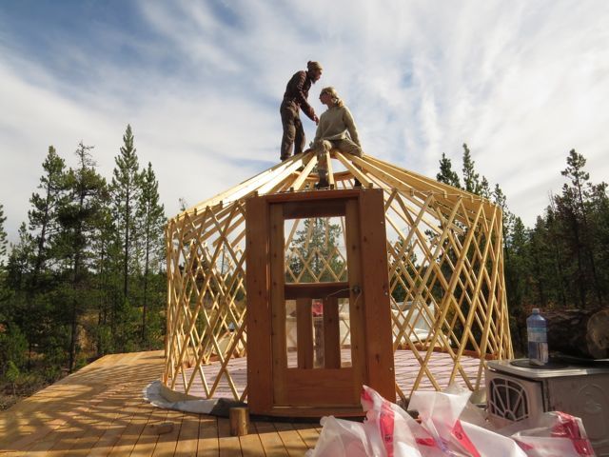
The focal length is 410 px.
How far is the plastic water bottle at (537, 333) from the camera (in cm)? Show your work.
Opposite edges: (535, 308), (539, 365)
Real size ≈ 26.7 cm
Apparent size = √((539 − 535)² + (365 − 308)²) = 57 px
Depth = focal length × real size / apparent size = 410 × 26.7 / 57 = 192.1 cm
